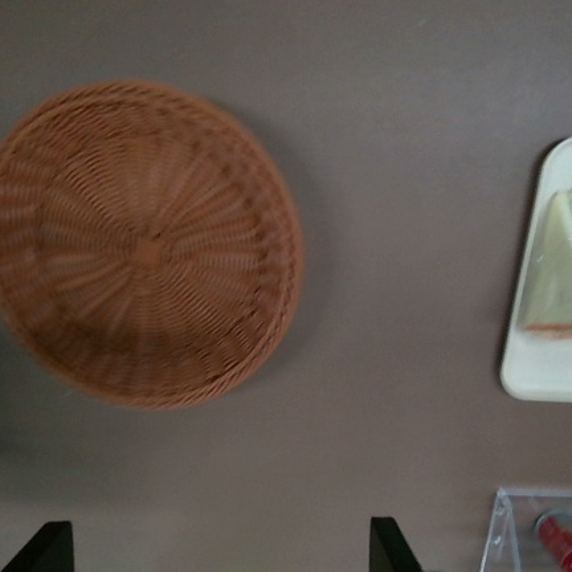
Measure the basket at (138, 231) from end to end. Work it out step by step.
True size ~ 29.2 cm
Edge pixels: (20, 122), (260, 363)
Size in pixels = sqrt((260 - 20)**2 + (363 - 122)**2) = 340 px
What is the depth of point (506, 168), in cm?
48.8
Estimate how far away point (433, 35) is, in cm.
45.2
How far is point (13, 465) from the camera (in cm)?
59.7
